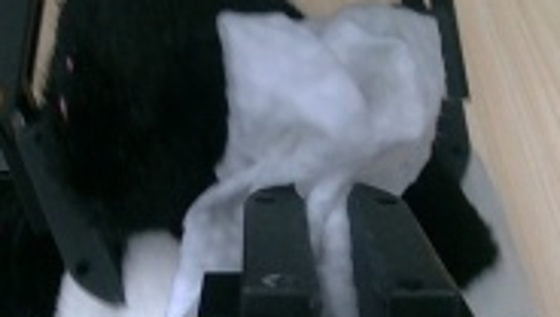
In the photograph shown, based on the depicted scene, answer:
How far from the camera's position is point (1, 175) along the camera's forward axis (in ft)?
1.57

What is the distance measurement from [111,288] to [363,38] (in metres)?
0.06

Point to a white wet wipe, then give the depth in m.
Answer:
[336, 102], 0.107 m

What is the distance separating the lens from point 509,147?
0.881 feet

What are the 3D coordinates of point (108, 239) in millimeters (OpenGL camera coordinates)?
(-30, -14, -114)

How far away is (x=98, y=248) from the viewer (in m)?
0.11

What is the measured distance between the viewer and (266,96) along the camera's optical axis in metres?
0.11

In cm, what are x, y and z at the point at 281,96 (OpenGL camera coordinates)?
(0.0, 1.0, -11.1)

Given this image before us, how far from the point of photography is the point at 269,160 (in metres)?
0.11

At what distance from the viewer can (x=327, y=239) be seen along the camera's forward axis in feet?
0.33

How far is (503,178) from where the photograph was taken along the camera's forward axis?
0.863ft

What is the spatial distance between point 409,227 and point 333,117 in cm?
2.5

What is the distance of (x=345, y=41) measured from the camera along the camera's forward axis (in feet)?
0.37

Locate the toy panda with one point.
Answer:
(141, 86)

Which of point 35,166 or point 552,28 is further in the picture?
point 552,28
